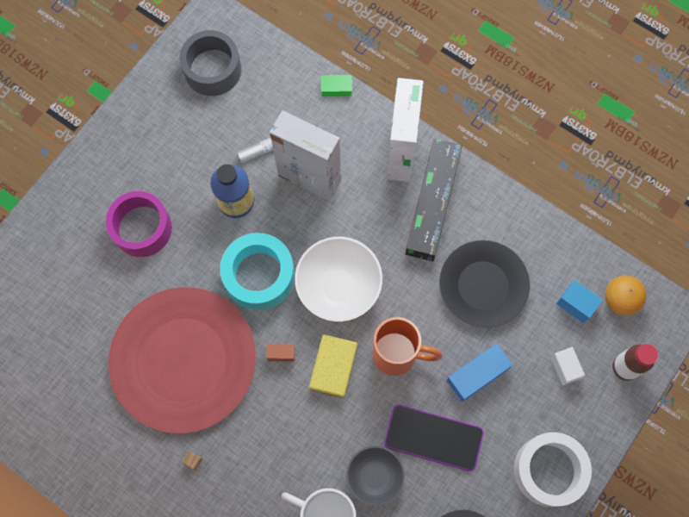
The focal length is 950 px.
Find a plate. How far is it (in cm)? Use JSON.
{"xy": [182, 359], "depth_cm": 149.4}
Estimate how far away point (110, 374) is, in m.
1.478
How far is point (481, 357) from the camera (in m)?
1.461
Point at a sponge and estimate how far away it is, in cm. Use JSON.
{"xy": [333, 366], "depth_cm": 146.5}
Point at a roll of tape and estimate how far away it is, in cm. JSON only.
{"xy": [129, 205], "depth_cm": 154.7}
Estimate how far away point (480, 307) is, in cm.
151.3
